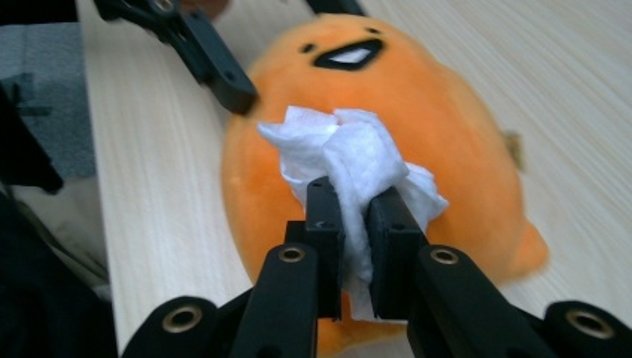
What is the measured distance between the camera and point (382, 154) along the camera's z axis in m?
0.088

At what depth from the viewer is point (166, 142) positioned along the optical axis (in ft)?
0.713

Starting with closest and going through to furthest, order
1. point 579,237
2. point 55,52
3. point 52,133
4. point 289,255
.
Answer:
point 289,255 < point 579,237 < point 52,133 < point 55,52

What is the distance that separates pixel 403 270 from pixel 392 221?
0.011 metres

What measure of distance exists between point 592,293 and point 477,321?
17.4cm

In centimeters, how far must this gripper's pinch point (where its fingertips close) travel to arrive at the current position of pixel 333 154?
2.5

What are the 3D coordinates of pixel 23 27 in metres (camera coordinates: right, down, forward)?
(-1.210, -0.626, 1.337)

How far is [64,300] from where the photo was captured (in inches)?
8.03

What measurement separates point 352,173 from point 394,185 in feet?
0.047

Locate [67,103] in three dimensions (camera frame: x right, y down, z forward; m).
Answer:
(-0.870, -0.264, 1.129)

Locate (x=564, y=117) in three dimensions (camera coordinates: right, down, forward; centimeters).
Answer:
(17.9, -4.4, 23.1)

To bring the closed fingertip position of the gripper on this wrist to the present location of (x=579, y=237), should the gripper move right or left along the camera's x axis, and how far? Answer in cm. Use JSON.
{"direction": "right", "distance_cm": 14.3}

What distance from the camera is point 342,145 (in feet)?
0.301

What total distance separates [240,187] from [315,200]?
40 mm

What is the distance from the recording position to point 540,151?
0.216m

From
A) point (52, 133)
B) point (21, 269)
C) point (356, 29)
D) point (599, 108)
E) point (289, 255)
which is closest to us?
point (289, 255)

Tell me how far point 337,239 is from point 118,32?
0.988ft

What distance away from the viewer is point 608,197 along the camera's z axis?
19.9 centimetres

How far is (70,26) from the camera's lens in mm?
1345

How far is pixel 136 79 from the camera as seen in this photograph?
0.809 ft

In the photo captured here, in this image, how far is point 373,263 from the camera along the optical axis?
8.3 cm

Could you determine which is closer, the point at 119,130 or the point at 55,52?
the point at 119,130

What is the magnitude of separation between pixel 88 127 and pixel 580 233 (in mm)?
1289

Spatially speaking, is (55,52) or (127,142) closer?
(127,142)

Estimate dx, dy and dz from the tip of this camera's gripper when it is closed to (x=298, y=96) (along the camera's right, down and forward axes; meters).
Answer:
(-0.015, -0.036, 0.003)

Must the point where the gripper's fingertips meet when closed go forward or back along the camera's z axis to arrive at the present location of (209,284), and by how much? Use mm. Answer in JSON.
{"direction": "forward", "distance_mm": 58}
